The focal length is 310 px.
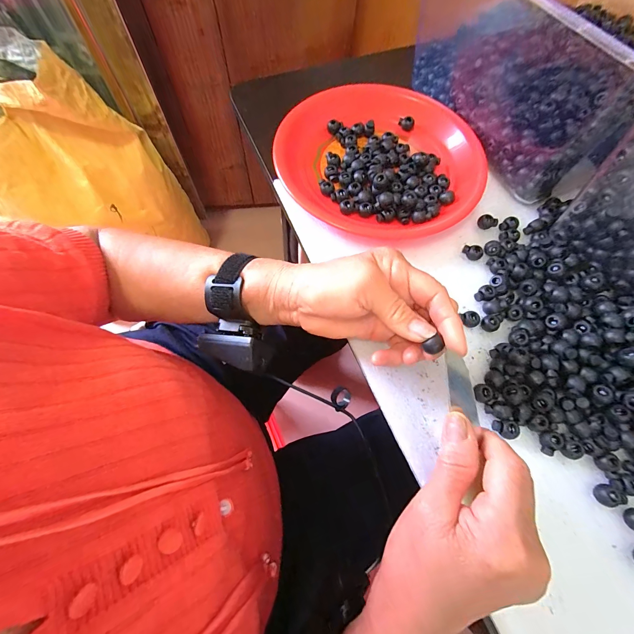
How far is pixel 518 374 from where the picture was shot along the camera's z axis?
0.265 metres

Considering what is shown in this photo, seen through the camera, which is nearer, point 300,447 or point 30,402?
point 30,402

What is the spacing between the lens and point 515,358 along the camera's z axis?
0.262 meters

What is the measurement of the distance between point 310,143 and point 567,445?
38.8 cm

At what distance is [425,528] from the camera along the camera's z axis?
0.177m

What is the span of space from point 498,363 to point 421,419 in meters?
0.084

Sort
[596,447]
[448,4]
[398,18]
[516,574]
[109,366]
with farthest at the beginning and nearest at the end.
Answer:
[398,18], [448,4], [596,447], [109,366], [516,574]

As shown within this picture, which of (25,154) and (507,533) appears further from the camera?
(25,154)

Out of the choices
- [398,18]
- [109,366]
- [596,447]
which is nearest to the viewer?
[109,366]

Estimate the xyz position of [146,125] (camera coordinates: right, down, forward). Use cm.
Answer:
(-44.6, -50.1, 81.6)

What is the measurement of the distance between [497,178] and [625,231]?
0.488 ft

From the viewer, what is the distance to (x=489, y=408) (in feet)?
0.854

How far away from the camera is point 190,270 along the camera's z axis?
28.0 centimetres

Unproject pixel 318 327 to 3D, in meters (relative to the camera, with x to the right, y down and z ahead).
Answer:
(0.001, 0.008, 0.259)

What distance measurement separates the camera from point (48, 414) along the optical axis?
16.5cm

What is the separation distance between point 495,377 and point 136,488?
272 millimetres

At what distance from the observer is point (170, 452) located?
0.670 ft

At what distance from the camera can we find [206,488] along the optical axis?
0.214 m

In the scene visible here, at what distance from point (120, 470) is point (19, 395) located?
65 millimetres

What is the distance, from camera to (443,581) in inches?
6.62

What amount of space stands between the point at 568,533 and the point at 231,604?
9.76 inches

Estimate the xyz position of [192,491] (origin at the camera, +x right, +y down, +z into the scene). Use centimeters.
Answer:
(-8.2, 11.4, 20.4)

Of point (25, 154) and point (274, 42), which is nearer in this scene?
point (25, 154)
